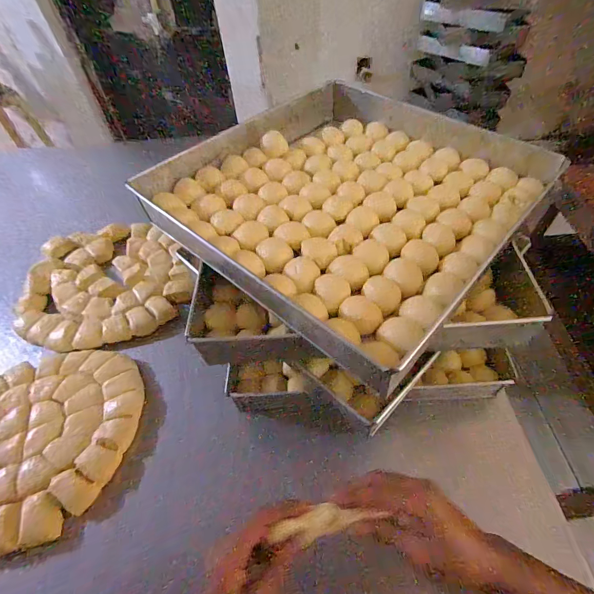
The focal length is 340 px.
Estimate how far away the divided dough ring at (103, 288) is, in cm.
64.3
